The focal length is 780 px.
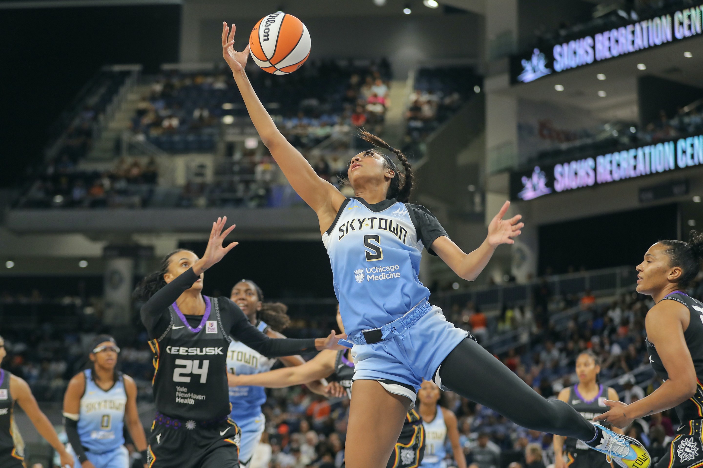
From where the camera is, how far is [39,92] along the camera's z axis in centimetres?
3388

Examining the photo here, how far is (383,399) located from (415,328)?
1.34ft

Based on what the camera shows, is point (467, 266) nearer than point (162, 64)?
Yes

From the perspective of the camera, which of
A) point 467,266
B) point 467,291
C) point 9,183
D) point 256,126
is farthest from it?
point 9,183

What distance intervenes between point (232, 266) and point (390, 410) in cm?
2821

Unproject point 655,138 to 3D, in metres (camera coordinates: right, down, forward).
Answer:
(8.40, -2.66, 21.55)

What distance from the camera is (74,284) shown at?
33.3 metres

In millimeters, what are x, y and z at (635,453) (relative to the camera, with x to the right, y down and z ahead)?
(1622, 1252, 4441)

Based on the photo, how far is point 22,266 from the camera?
33375 mm

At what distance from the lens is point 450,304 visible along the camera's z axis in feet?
81.9

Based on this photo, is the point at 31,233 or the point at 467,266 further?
the point at 31,233

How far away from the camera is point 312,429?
17125mm

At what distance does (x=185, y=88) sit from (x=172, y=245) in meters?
6.61

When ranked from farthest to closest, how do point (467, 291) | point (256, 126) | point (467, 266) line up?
point (467, 291), point (256, 126), point (467, 266)

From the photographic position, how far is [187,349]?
5.64 m

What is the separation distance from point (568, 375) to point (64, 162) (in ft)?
67.4

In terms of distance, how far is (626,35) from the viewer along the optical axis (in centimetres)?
2258

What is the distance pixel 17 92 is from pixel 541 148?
22.0 meters

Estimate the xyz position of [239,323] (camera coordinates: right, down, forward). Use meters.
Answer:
(-0.85, 0.68, 5.91)

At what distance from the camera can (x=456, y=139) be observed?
29125mm

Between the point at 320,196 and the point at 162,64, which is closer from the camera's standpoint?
the point at 320,196

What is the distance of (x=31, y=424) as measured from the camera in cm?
2197

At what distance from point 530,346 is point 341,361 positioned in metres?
14.0
